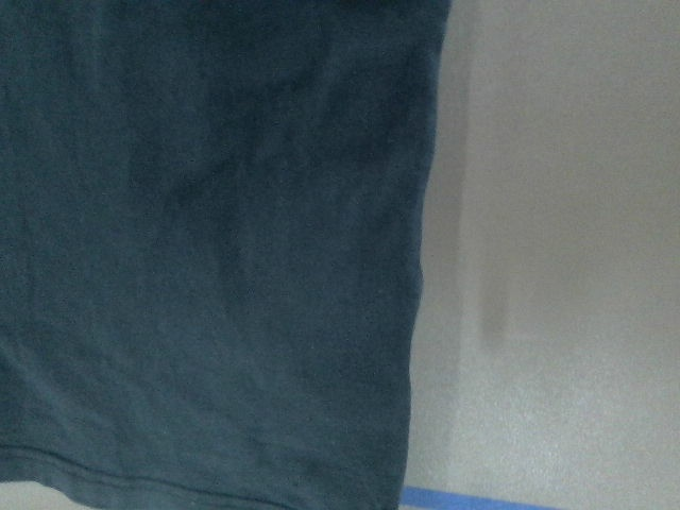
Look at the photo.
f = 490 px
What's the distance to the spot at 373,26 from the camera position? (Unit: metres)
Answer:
The camera is 0.153 m from the spot at 373,26.
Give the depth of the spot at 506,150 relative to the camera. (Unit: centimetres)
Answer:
About 16.1 cm from the camera.
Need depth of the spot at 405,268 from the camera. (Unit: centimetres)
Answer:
That's 17.4 cm.
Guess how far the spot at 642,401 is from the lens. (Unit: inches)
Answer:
Its depth is about 6.9 in.
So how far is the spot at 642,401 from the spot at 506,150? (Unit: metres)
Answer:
I get 0.104 m.
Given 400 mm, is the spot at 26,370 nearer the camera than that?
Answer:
yes
